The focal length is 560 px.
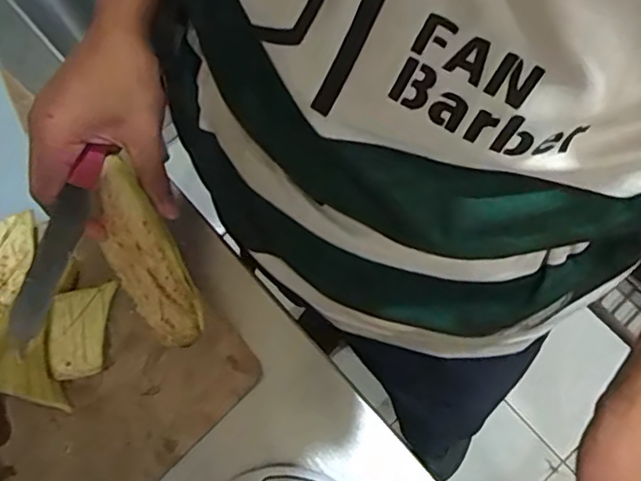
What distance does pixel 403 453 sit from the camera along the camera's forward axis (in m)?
0.43

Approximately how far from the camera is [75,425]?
1.457ft

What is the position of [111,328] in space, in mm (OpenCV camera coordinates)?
(-171, 72, 462)

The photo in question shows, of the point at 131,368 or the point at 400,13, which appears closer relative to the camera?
the point at 400,13

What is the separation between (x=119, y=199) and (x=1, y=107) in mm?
327

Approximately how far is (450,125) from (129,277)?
0.925 ft

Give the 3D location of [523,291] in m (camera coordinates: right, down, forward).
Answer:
(0.128, 0.032, 0.356)

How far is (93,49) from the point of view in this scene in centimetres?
37.7

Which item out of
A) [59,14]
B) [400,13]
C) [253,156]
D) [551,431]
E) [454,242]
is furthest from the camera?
[551,431]

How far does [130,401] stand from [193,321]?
0.12 meters

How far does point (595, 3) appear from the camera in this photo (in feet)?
0.57

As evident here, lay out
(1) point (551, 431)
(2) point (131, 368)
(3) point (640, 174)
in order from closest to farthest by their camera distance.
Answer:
(3) point (640, 174) < (2) point (131, 368) < (1) point (551, 431)

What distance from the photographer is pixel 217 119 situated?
342 millimetres

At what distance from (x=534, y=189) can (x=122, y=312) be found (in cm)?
34.6

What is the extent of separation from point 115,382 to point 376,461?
0.707ft

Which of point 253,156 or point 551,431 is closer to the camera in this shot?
point 253,156

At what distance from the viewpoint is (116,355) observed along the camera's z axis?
458 millimetres

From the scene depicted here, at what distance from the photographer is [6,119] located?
640 millimetres

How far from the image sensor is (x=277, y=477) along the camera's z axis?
0.41 metres

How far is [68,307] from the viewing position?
442 mm

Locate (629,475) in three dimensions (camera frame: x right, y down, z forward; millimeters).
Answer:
(173, 132, 316)

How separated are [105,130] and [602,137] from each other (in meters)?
0.31

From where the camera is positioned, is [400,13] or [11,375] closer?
[400,13]
